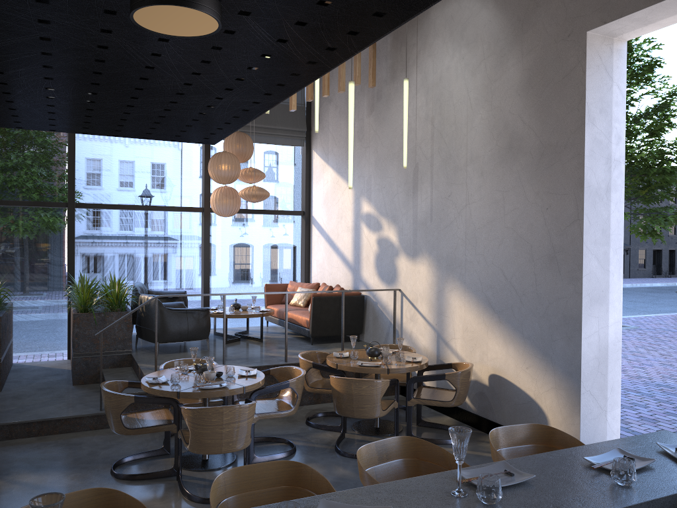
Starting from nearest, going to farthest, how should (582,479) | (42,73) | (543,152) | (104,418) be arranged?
(42,73)
(582,479)
(543,152)
(104,418)

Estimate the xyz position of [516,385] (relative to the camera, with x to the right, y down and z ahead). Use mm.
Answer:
(1755, 1298, 5798)

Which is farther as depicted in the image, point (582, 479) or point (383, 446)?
point (383, 446)

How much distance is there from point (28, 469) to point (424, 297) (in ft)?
14.9

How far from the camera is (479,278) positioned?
631cm

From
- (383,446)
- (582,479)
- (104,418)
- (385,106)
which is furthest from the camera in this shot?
(385,106)

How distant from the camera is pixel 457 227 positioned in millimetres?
6670

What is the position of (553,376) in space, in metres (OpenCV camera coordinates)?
(1.96, 1.12, 5.36)

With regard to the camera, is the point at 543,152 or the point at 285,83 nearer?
the point at 285,83

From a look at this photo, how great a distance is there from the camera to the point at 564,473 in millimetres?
2254

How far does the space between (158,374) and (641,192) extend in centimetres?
1271

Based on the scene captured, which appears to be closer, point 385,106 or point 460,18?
point 460,18

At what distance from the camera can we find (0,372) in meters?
6.98

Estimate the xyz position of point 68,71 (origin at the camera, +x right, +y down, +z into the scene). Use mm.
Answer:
(-528, -357, 1146)

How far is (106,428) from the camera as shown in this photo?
6.20 m

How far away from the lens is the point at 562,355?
526 cm

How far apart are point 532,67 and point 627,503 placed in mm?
4560

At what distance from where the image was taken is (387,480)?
8.97ft

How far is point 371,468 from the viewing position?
2.70 metres

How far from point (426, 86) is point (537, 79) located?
75.2 inches

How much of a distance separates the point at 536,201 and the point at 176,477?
4042 millimetres

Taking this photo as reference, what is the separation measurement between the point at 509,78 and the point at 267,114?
5281mm

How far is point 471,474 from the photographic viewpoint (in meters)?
2.20
